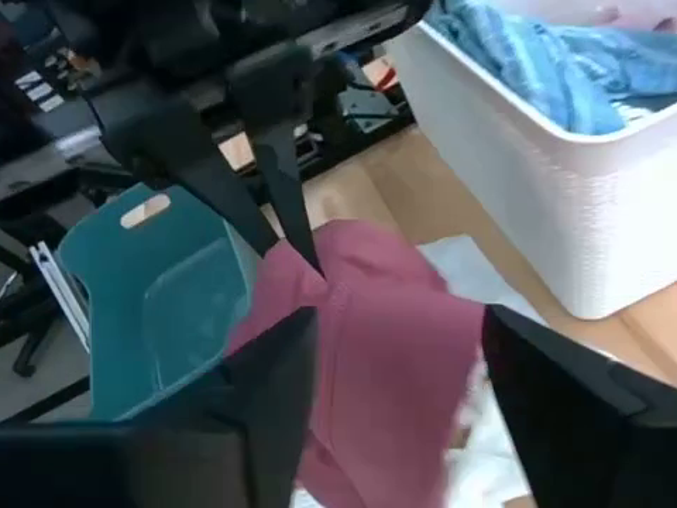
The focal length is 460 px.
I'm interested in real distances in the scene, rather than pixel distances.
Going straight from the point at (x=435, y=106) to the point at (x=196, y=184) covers 315 millimeters.
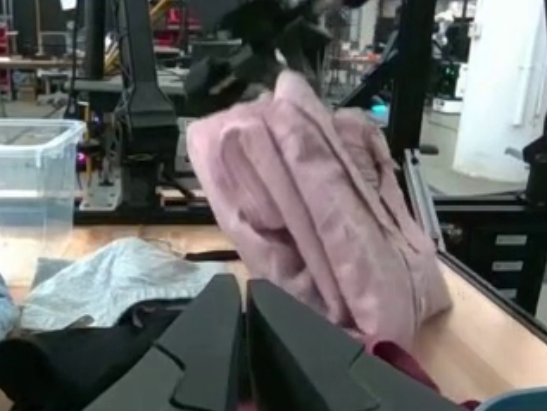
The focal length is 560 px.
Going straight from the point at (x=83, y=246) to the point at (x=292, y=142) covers 362 millimeters.
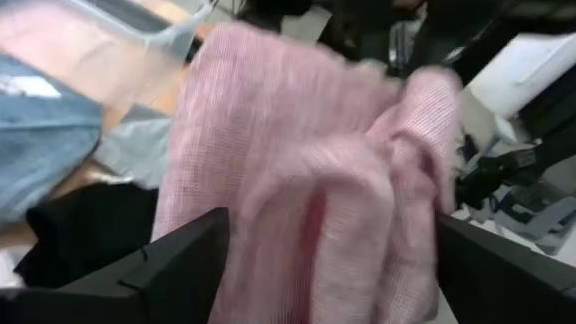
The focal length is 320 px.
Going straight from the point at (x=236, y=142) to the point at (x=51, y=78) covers 495 millimeters.
